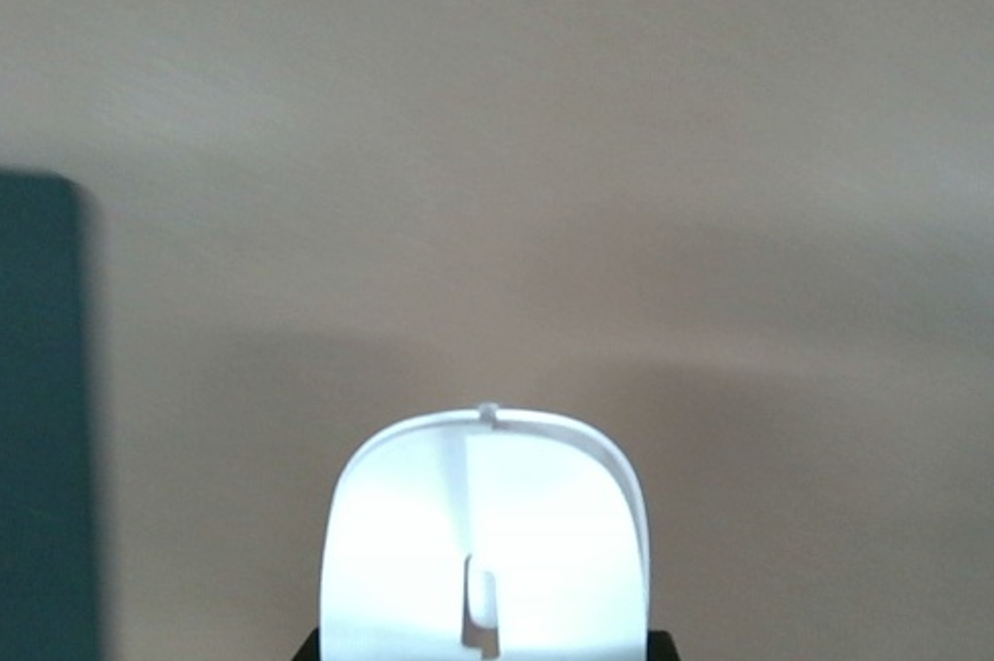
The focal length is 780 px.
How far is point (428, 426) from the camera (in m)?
0.12
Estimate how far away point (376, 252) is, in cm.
22.5
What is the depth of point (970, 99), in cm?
21.0
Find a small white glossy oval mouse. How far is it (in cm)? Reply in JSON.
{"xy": [484, 565], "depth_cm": 12.5}
